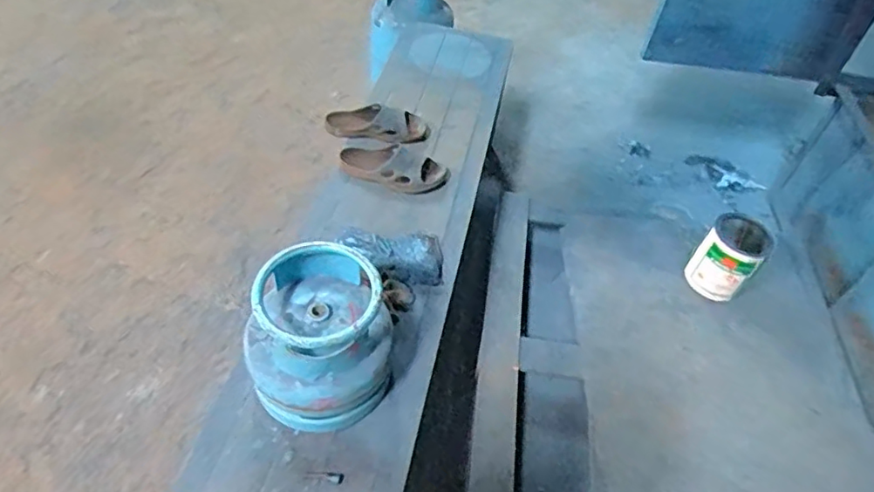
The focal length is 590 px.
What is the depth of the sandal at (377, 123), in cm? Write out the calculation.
Endpoints: (325, 117), (428, 128)
Real size ≈ 27.6 cm
Apparent size = √((428 − 325)² + (128 − 117)²) = 104 px
Distance = focal length × real size ÷ apparent size = 590 × 27.6 ÷ 104 = 156.6 cm
